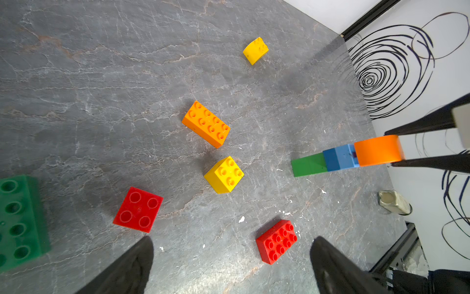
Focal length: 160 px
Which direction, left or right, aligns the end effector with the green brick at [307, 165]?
Right
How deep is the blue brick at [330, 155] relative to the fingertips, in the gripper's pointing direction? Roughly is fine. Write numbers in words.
Sixteen centimetres
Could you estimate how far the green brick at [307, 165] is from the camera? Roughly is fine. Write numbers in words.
Thirty centimetres
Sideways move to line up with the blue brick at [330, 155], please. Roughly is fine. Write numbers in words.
Right by fifteen centimetres
